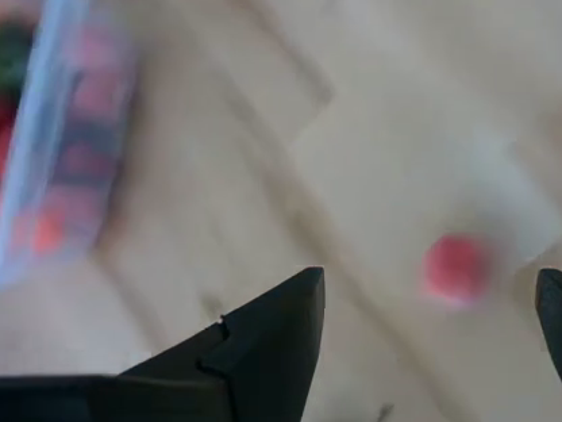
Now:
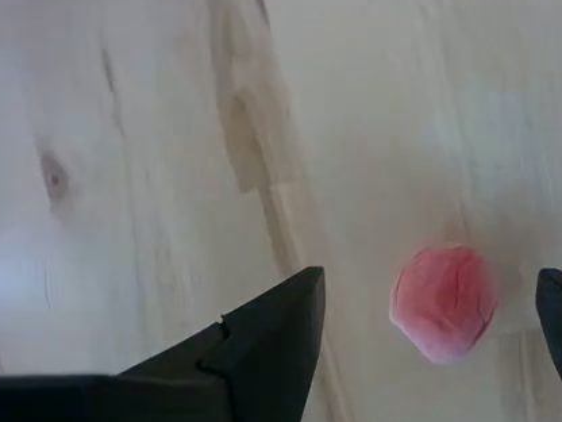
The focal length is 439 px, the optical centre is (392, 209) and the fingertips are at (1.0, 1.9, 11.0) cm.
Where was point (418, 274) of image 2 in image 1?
[432, 257]
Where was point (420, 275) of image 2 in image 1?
[434, 257]
